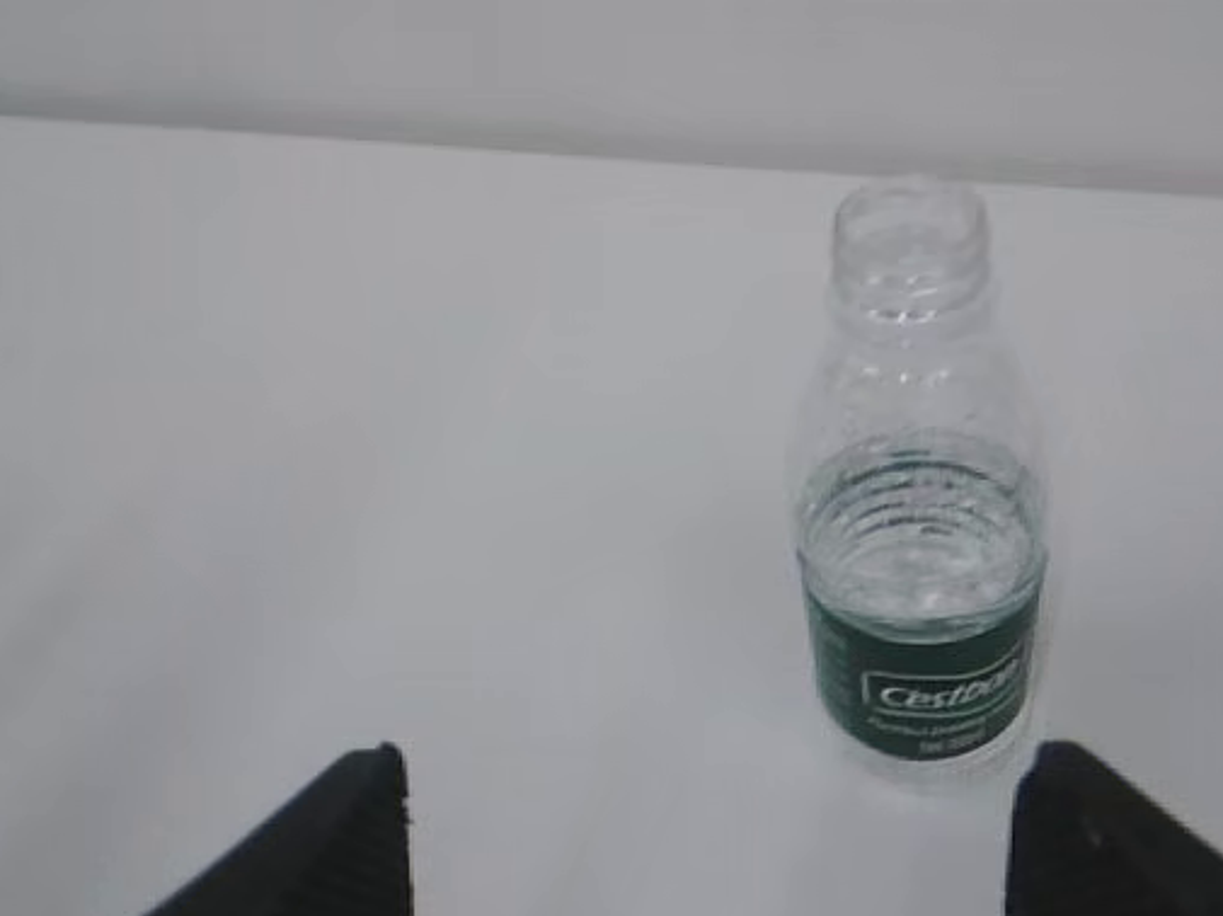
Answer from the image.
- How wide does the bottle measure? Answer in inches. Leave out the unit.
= 2.2
